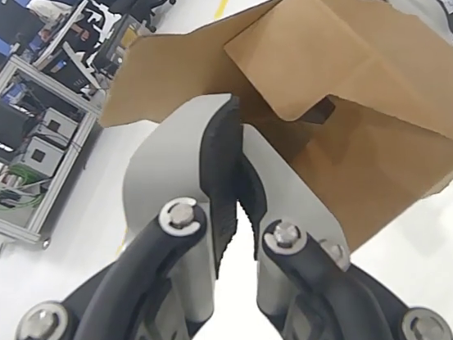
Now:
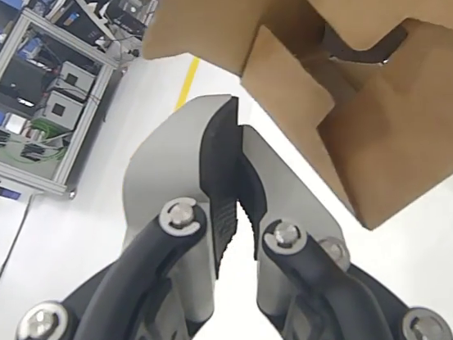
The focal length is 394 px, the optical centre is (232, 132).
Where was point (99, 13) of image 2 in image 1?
[86, 62]
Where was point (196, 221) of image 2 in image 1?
on the gripper
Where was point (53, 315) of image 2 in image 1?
on the gripper
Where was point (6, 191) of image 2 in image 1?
out of view
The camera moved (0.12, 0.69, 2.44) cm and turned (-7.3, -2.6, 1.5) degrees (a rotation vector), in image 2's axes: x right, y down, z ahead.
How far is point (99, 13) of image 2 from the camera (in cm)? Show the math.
In image 1: (86, 62)
Lens distortion: small
Corrected for the turn = (86, 62) rotated by (7.3, 2.6, -1.5) degrees = (99, 14)
Disparity in y = 14 - 13 = 1 px, too small to triangulate
Depth ≈ 330.8 cm
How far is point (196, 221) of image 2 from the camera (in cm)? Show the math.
In image 1: it moves with the camera, so can't triangulate
Depth ≈ 8.7 cm
